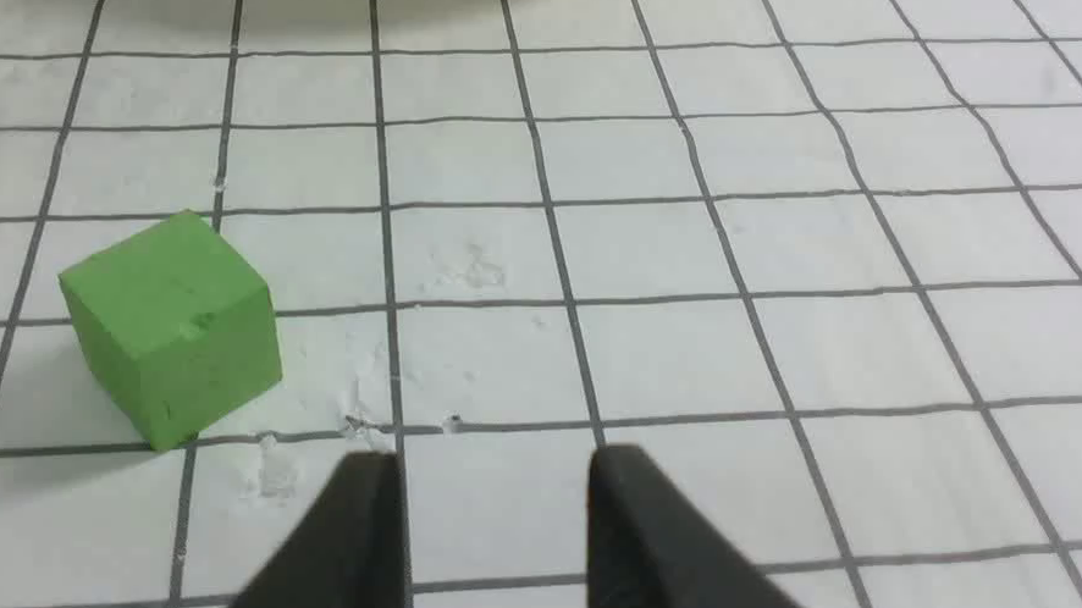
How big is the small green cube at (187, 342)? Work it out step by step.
True size ~ 4.7 cm
Endpoints: (126, 240), (229, 411)
Size in pixels = sqrt((229 - 126)**2 + (411 - 240)**2) = 200 px
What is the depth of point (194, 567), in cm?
23.6
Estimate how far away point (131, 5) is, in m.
0.39
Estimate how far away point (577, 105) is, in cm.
35.5
